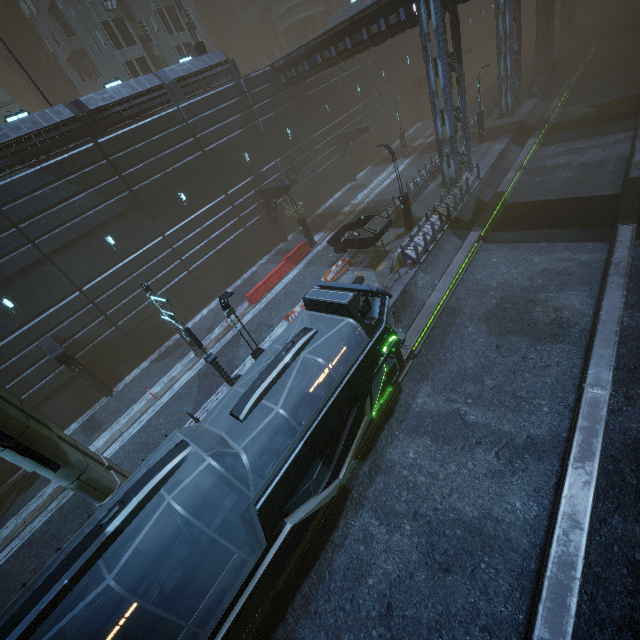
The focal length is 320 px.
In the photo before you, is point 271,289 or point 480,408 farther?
point 271,289

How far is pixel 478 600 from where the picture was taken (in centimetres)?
811

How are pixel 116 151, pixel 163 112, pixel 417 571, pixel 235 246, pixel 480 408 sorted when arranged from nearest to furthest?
1. pixel 417 571
2. pixel 480 408
3. pixel 116 151
4. pixel 163 112
5. pixel 235 246

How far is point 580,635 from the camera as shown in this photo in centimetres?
706

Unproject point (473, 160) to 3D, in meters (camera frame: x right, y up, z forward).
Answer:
(12.87, 13.37, 26.83)

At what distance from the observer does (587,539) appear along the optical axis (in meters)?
7.68

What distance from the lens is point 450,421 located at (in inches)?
468

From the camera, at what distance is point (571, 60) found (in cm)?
4094

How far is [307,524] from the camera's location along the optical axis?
9.12 metres

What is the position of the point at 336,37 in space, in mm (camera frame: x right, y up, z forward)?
(1117, 19132, 21672)

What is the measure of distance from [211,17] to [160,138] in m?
43.0

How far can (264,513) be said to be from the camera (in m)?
7.67

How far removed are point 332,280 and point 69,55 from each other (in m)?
39.6

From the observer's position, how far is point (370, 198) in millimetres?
29156

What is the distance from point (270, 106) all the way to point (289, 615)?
103 ft

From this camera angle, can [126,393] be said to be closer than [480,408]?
No

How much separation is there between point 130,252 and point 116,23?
25516mm

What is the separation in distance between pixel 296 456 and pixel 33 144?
21114mm

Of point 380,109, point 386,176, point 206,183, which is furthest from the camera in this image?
point 380,109

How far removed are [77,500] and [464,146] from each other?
1236 inches

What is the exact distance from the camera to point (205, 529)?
6.60m

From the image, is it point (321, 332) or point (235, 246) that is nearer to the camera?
point (321, 332)

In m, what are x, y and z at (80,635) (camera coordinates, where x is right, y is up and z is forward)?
(-5.05, -6.66, 6.75)
